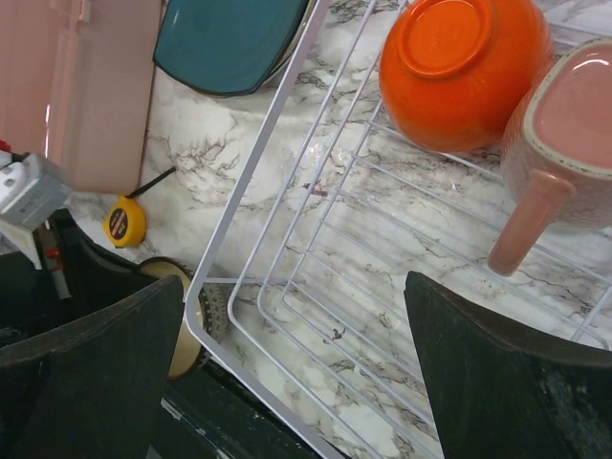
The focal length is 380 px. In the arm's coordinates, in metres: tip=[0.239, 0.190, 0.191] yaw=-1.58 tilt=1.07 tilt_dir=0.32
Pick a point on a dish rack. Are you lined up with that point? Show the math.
Dish rack: pixel (370, 207)
Spot straight below the gripper: (414, 275)
Gap right in the picture: about -0.034 m
Gap up in the picture: about 0.058 m
Picture right, in the arm's axes = (cos(yaw), sin(yaw)) = (cos(-1.58), sin(-1.58)) = (-0.009, -1.000)
Picture up, in the arm's axes = (-sin(yaw), cos(yaw)) = (1.000, -0.009)
Move = gap right * picture right + gap up * picture up = -0.034 * (-0.009, -1.000) + 0.058 * (1.000, -0.009) = (0.058, 0.033) m
Target = tip + move = (0.239, 0.190) + (0.058, 0.033) = (0.297, 0.223) m
Distance to move = sqrt(0.058^2 + 0.033^2) = 0.067 m
Lined up (within 0.02 m)? 0.067 >= 0.02, so no
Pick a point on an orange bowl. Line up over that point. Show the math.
Orange bowl: pixel (462, 61)
Spot straight below the gripper: (414, 275)
Gap right in the picture: about 0.057 m
Gap up in the picture: about 0.119 m
Picture right, in the arm's axes = (cos(yaw), sin(yaw)) = (cos(-1.58), sin(-1.58)) = (-0.009, -1.000)
Picture up, in the arm's axes = (-sin(yaw), cos(yaw)) = (1.000, -0.009)
Move = gap right * picture right + gap up * picture up = 0.057 * (-0.009, -1.000) + 0.119 * (1.000, -0.009) = (0.118, -0.058) m
Target = tip + move = (0.239, 0.190) + (0.118, -0.058) = (0.357, 0.132) m
Distance to move = sqrt(0.118^2 + (-0.058)^2) = 0.131 m
Lined up before moving (within 0.02 m)? 0.131 >= 0.02, so no
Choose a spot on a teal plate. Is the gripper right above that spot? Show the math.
Teal plate: pixel (220, 47)
Spot straight below the gripper: (414, 275)
Gap right in the picture: about -0.168 m
Gap up in the picture: about 0.225 m
Picture right, in the arm's axes = (cos(yaw), sin(yaw)) = (cos(-1.58), sin(-1.58)) = (-0.009, -1.000)
Picture up, in the arm's axes = (-sin(yaw), cos(yaw)) = (1.000, -0.009)
Move = gap right * picture right + gap up * picture up = -0.168 * (-0.009, -1.000) + 0.225 * (1.000, -0.009) = (0.227, 0.166) m
Target = tip + move = (0.239, 0.190) + (0.227, 0.166) = (0.466, 0.356) m
Distance to move = sqrt(0.227^2 + 0.166^2) = 0.281 m
Lined up (within 0.02 m)? 0.281 >= 0.02, so no
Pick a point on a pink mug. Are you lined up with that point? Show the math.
Pink mug: pixel (557, 138)
Spot straight below the gripper: (414, 275)
Gap right in the picture: about 0.095 m
Gap up in the picture: about 0.054 m
Picture right, in the arm's axes = (cos(yaw), sin(yaw)) = (cos(-1.58), sin(-1.58)) = (-0.009, -1.000)
Picture up, in the arm's axes = (-sin(yaw), cos(yaw)) = (1.000, -0.009)
Move = gap right * picture right + gap up * picture up = 0.095 * (-0.009, -1.000) + 0.054 * (1.000, -0.009) = (0.053, -0.095) m
Target = tip + move = (0.239, 0.190) + (0.053, -0.095) = (0.292, 0.095) m
Distance to move = sqrt(0.053^2 + (-0.095)^2) = 0.109 m
Lined up (within 0.02 m)? 0.109 >= 0.02, so no
